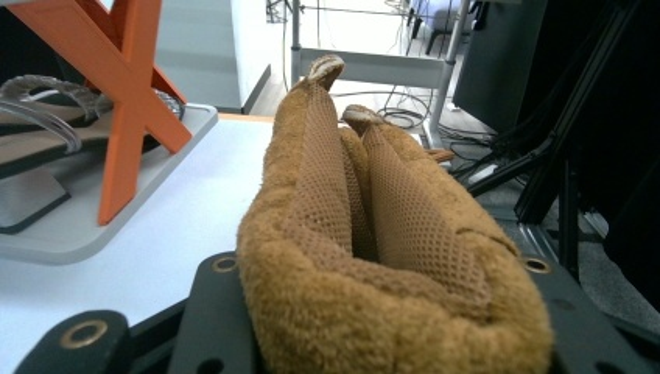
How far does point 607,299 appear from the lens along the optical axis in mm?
985

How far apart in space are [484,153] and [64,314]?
5.650 feet

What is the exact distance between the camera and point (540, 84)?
1.25m

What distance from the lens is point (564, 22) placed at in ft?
3.62

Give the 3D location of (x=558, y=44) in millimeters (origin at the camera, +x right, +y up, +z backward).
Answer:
(786, 490, -1146)

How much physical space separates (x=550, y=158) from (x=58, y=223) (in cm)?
126.9

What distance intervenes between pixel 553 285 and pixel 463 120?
79.52 inches

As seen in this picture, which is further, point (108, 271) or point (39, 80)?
point (39, 80)

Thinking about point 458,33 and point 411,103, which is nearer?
point 458,33

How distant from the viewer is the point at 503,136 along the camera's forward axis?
147.5 centimetres

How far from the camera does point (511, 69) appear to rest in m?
1.41

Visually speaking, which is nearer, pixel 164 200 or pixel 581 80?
pixel 164 200

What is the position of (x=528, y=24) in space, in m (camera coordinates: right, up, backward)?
(0.758, 0.619, -1.269)

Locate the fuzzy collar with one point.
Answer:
[389, 304]

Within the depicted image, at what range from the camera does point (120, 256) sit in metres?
0.25

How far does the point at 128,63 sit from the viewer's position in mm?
253

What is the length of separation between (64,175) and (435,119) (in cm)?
168.8

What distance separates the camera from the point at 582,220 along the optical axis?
1.26 metres
